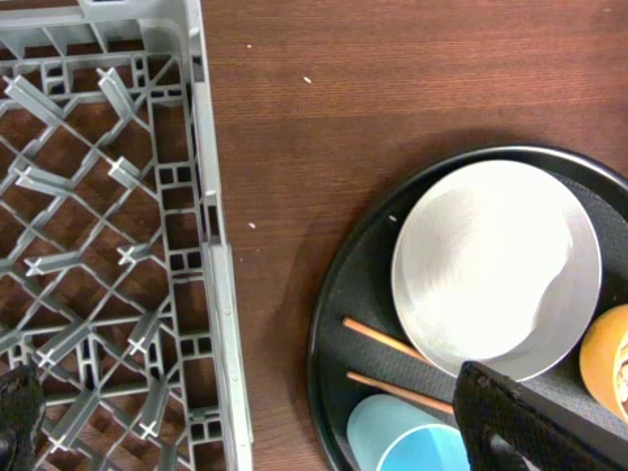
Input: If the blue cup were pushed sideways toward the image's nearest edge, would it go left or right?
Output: Right.
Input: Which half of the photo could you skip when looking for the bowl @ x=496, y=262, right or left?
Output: Left.
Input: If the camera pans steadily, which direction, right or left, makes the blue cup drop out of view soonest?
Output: Left.
